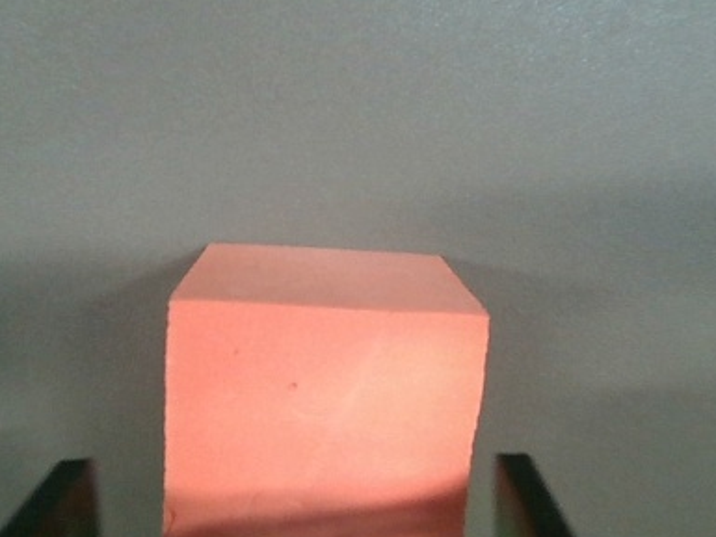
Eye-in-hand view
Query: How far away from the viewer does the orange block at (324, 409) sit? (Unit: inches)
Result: 5.5 inches
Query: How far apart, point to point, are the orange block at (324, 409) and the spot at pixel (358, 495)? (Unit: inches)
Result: 0.7 inches
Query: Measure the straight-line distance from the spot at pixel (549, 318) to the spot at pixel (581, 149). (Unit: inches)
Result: 1.9 inches
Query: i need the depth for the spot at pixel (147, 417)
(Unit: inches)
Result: 8.0 inches
